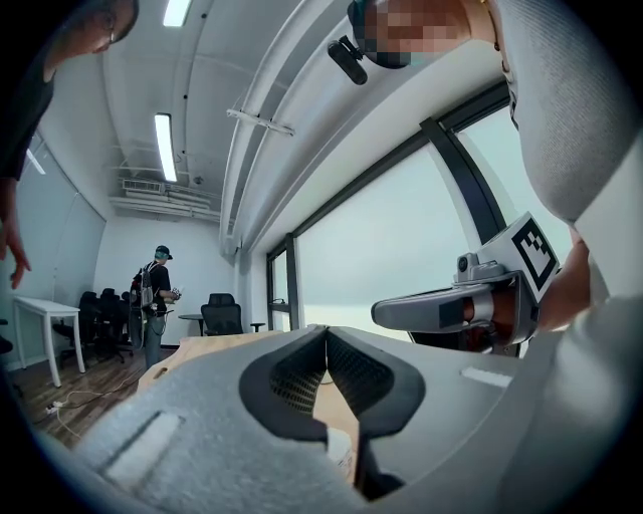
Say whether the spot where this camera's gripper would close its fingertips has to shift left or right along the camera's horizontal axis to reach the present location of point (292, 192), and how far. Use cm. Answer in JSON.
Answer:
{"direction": "left", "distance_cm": 26.1}

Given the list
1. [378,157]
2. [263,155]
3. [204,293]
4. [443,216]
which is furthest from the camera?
[204,293]

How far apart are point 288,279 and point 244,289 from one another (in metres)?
1.561

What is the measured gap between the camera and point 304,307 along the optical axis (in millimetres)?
1541

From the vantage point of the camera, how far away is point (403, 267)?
765mm

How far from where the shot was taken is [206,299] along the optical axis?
8.258ft

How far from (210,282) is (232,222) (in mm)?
1338

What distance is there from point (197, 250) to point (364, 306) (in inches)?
135.59

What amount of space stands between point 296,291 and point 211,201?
2.807m

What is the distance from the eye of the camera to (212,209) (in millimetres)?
2696

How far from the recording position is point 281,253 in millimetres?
2092

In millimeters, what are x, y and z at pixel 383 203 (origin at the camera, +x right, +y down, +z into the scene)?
(375, -314, 900)

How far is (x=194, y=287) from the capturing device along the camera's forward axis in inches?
95.97

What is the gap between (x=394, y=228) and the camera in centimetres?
82.8

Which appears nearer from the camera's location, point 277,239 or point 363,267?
point 363,267

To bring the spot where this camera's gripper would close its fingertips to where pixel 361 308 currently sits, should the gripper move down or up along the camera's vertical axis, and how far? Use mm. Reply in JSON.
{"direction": "down", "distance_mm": 324}

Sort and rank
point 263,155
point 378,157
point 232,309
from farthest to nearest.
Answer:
1. point 232,309
2. point 263,155
3. point 378,157

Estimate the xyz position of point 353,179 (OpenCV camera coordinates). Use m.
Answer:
(0.210, -0.534, 1.027)

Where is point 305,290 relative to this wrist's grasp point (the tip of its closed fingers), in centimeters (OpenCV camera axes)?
(-19.8, 34.5, 143.3)

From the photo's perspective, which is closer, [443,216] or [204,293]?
[443,216]

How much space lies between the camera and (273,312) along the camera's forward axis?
223.9 centimetres

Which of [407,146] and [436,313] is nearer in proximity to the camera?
[436,313]

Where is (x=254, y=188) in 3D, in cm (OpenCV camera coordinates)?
(-63.6, -59.1, 125.5)

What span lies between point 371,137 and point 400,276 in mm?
785

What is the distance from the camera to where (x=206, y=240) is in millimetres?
2839

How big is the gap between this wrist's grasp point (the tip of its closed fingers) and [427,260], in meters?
0.746

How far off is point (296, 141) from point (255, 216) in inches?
45.32
